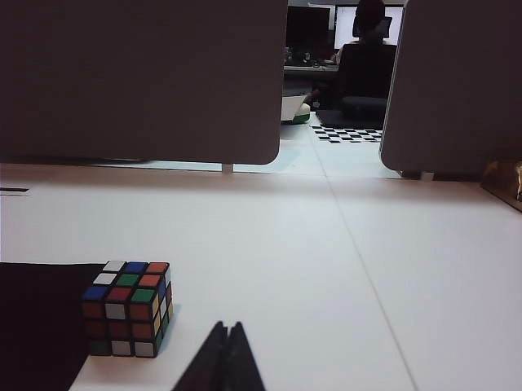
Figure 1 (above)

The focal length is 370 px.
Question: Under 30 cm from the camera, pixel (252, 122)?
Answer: no

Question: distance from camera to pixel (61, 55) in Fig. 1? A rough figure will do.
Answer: about 64 cm

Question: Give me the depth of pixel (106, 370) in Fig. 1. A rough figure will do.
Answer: about 30 cm

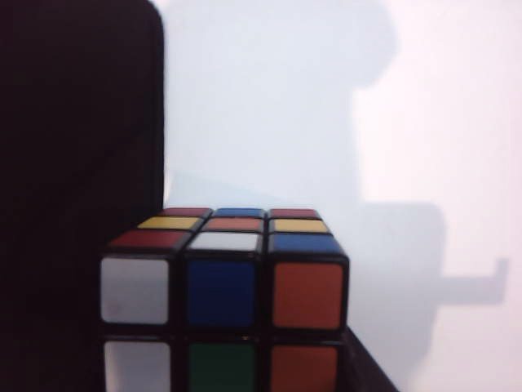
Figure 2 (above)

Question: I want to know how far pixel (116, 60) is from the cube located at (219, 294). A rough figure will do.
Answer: about 9 cm

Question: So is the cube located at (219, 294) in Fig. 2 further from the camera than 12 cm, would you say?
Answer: no

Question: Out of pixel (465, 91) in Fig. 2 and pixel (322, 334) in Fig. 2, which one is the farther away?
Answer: pixel (465, 91) in Fig. 2

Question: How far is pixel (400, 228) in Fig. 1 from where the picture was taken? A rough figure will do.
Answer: about 55 cm

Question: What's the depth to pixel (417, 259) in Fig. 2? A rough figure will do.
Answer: about 14 cm

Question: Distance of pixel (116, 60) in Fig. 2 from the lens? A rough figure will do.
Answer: about 13 cm

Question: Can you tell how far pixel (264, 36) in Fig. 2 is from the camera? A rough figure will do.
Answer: about 13 cm

